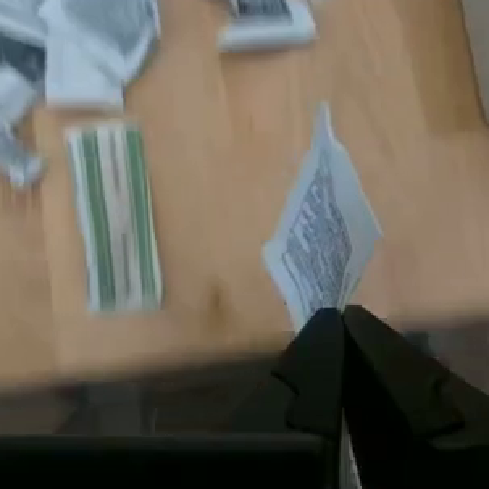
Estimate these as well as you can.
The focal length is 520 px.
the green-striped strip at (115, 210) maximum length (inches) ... 3.6
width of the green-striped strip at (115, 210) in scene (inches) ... 1.3
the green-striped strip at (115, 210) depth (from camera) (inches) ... 9.6
